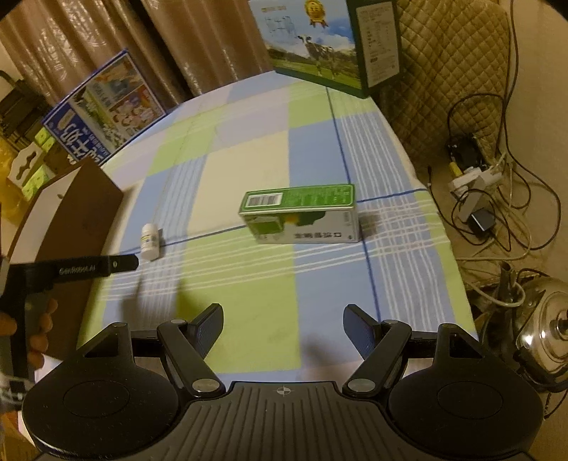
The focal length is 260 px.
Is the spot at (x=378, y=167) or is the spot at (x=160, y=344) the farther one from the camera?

The spot at (x=378, y=167).

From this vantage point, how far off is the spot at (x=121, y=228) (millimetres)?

403 mm.

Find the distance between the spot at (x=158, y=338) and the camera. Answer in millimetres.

81 mm.

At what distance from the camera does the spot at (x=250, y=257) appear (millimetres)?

297 mm.

